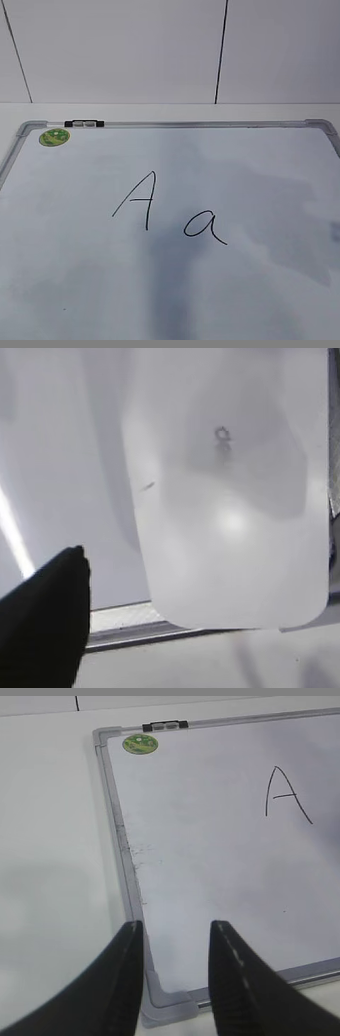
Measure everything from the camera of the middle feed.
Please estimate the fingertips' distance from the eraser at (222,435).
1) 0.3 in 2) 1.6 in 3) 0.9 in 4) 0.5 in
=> 2) 1.6 in
